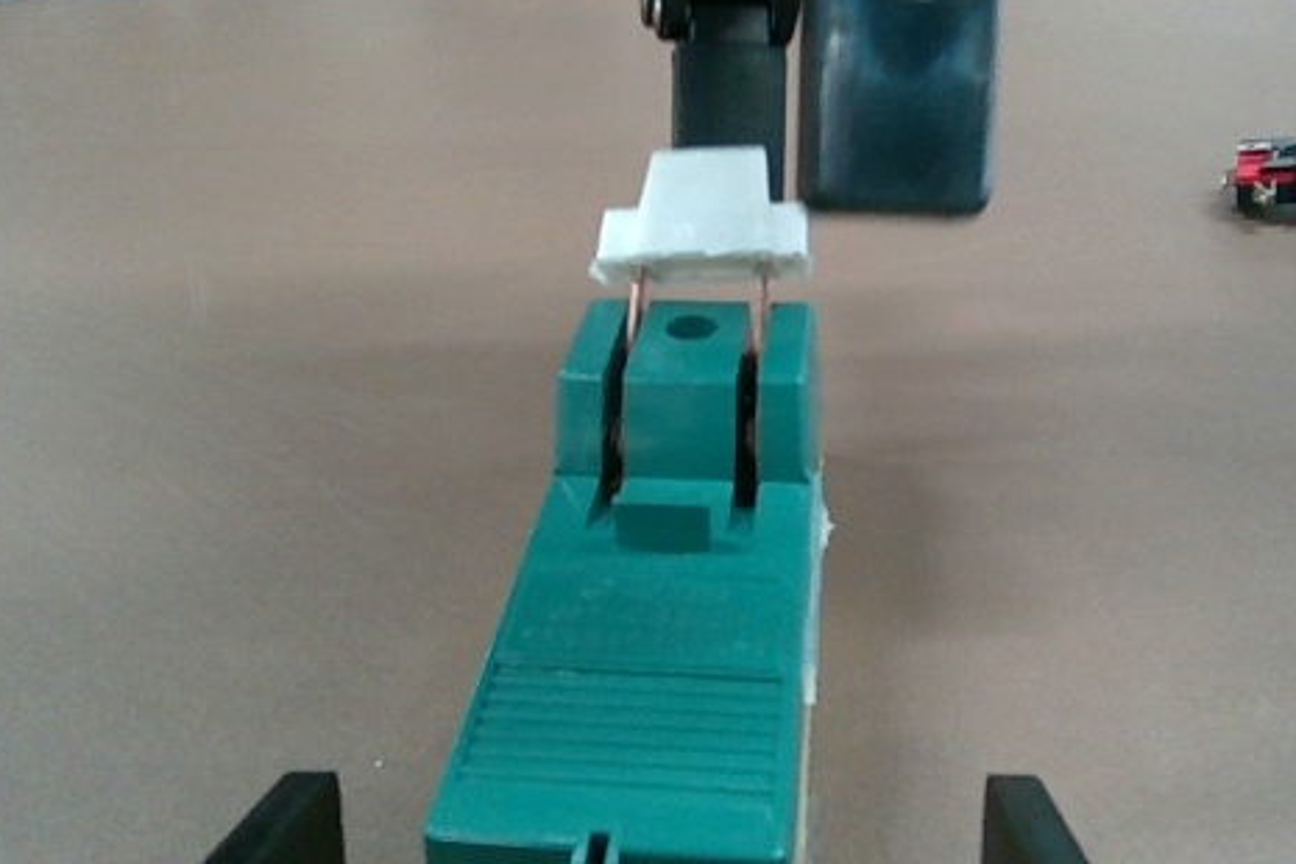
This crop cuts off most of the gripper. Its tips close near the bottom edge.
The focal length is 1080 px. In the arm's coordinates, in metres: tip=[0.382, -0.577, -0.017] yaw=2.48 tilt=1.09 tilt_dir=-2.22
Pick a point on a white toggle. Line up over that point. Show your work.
White toggle: pixel (703, 218)
Where the gripper would land: (660, 838)
Gap right in the image ~ 0.010 m
Gap up in the image ~ 0.081 m
Image right, in the arm's axes = (cos(yaw), sin(yaw)) = (cos(2.48), sin(2.48)) = (-0.789, 0.614)
Image up, in the arm's axes = (-sin(yaw), cos(yaw)) = (-0.614, -0.789)
Move = gap right * image right + gap up * image up = 0.010 * (-0.789, 0.614) + 0.081 * (-0.614, -0.789) = (-0.058, -0.058) m
Goal = tip + move = (0.382, -0.577) + (-0.058, -0.058) = (0.324, -0.635) m
Distance to move = sqrt((-0.058)**2 + (-0.058)**2) = 0.082 m
Lined up before the move (within 0.02 m)? 0.082 >= 0.02, so no
